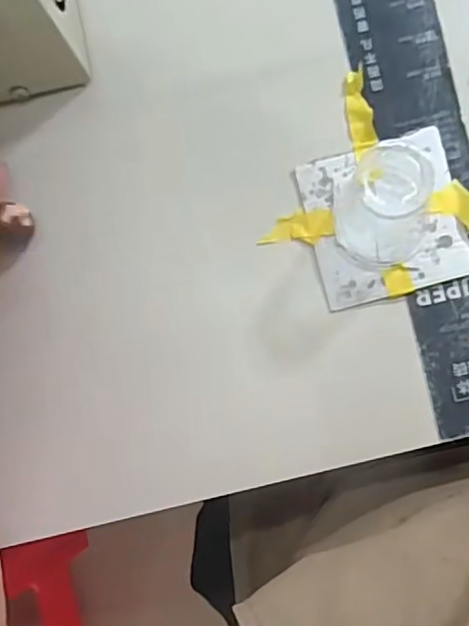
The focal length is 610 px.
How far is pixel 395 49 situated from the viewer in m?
0.394

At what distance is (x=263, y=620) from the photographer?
0.267m

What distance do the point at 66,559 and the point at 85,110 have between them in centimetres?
86.2

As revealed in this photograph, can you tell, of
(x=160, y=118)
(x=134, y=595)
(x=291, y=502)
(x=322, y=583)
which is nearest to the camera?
(x=322, y=583)

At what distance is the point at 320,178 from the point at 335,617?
251mm

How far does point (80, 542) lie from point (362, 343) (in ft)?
2.990

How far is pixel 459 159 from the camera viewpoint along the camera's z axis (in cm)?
37.7

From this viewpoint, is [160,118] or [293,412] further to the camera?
[160,118]

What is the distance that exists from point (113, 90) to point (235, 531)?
0.357 m

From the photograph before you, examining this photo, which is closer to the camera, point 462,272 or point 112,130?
point 462,272

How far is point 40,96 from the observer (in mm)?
421

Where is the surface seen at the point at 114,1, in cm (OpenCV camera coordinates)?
(-7.4, -19.4, 42.9)

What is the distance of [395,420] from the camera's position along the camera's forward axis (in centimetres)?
36.0

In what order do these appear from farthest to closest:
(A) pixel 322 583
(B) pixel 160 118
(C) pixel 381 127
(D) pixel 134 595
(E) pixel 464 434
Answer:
(D) pixel 134 595 → (B) pixel 160 118 → (C) pixel 381 127 → (E) pixel 464 434 → (A) pixel 322 583

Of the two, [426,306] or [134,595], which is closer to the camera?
[426,306]

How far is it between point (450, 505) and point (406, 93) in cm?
24.8

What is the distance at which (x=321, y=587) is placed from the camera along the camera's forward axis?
0.268 metres

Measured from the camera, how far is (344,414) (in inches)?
14.41

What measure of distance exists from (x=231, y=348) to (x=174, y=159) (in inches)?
5.33

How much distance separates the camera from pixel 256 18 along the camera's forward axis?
42.7 centimetres

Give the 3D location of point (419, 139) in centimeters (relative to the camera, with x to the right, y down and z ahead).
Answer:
(11.4, -10.3, 38.1)

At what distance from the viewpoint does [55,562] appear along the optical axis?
102.6 cm

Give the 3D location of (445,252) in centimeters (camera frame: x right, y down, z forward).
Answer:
(12.7, -3.5, 36.5)
